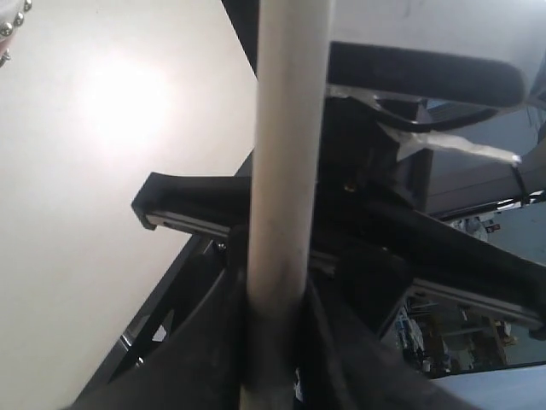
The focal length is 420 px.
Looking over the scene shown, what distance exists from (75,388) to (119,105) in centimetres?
26.9

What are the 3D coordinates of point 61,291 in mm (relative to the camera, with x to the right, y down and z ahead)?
(-160, 80, 323)

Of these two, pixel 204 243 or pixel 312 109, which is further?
pixel 204 243

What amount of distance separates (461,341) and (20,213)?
4214 mm

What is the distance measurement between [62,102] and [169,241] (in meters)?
0.171

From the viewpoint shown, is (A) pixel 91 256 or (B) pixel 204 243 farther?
(B) pixel 204 243

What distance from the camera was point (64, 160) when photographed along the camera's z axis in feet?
1.180

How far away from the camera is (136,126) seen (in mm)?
460

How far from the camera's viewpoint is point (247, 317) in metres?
0.095

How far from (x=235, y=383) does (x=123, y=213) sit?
0.343 metres

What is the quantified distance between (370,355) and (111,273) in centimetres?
33.8

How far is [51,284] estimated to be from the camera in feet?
1.037

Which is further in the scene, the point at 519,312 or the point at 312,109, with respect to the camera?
the point at 519,312

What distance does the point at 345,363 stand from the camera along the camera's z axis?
72 millimetres

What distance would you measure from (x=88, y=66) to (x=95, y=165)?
0.346 ft

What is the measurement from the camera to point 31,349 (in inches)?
11.38

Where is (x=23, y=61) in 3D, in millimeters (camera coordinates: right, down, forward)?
(-206, -103, 352)

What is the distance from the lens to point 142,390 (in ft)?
0.202

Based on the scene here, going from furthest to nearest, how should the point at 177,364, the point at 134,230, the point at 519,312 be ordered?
the point at 134,230 > the point at 519,312 > the point at 177,364

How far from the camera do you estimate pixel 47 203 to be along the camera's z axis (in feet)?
1.094

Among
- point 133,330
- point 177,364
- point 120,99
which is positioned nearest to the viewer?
point 177,364

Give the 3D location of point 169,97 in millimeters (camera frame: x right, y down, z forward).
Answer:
(-130, -112, 535)

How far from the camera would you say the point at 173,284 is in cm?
44.1
